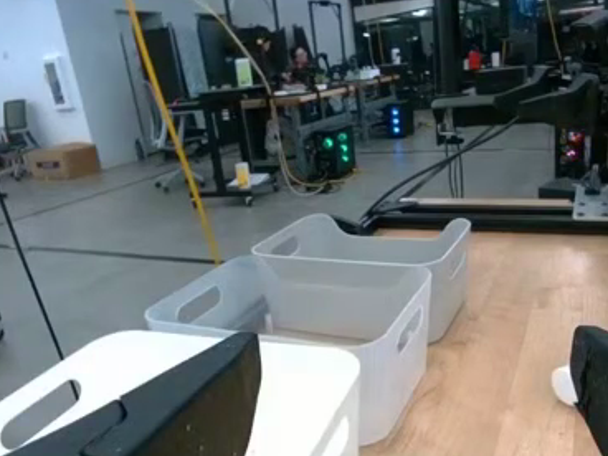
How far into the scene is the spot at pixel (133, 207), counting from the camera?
approx. 490 cm
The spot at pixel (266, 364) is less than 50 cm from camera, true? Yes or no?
yes
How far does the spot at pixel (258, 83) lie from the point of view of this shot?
approx. 472 cm
